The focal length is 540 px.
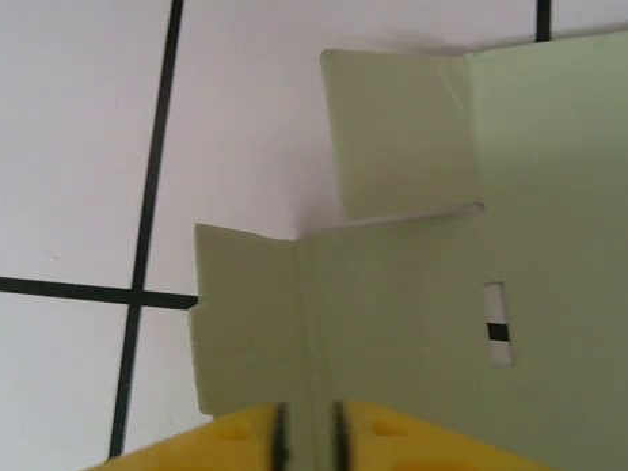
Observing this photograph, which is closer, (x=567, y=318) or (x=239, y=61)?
(x=567, y=318)

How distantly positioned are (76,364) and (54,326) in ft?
0.039

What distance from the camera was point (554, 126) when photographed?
13.3 centimetres

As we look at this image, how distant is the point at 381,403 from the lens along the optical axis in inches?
4.93

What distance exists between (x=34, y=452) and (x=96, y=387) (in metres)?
0.023

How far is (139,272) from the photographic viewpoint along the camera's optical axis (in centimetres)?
13.9

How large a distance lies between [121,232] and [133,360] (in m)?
0.034

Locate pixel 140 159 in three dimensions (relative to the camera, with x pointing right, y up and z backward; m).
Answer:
(-0.047, 0.021, -0.144)

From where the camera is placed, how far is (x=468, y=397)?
123 mm

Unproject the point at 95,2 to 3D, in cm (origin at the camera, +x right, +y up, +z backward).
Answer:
(-6.4, 6.8, -15.3)

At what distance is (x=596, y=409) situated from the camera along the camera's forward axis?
12.1 cm

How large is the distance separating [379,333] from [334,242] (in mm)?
25

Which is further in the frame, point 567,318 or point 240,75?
point 240,75

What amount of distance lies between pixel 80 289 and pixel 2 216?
3.2 cm

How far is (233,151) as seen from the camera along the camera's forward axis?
0.142 metres

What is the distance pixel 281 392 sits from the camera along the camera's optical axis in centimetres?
11.5

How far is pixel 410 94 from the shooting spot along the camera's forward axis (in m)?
0.139

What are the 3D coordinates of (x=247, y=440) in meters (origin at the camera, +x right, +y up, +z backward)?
(-0.009, -0.029, -0.075)

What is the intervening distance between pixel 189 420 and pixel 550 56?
13.0 cm

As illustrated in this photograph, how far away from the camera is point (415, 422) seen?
0.265ft
